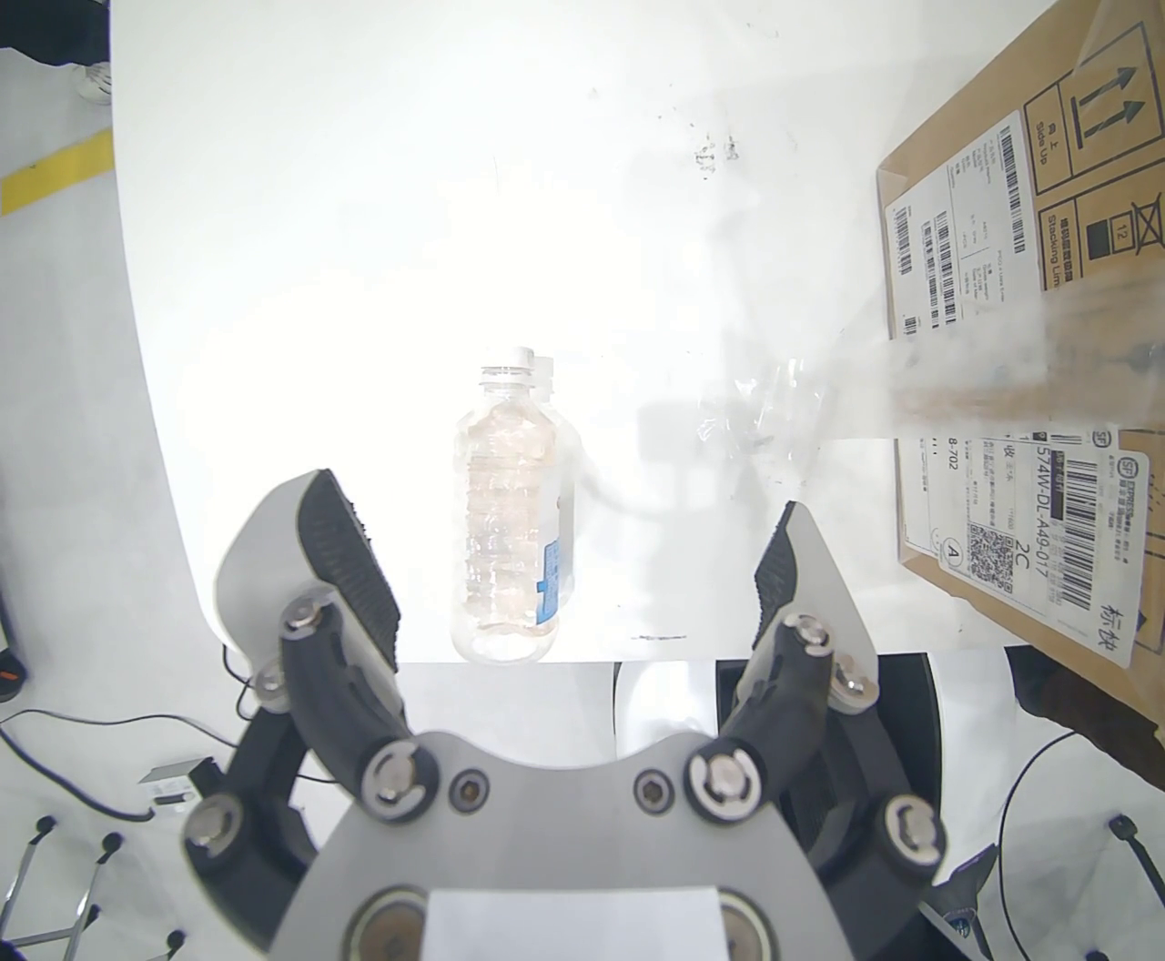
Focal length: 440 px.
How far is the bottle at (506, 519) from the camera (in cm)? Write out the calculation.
Real span ≈ 17.4 cm
Opposite edges: (504, 663), (510, 349)
Apparent span = √((510 - 504)² + (663 - 349)²) = 314 px
Depth = focal length · real span / apparent span = 440 · 17.4 / 314 = 24.4 cm
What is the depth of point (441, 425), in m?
0.290
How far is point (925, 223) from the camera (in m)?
0.198
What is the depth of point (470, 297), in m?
0.272
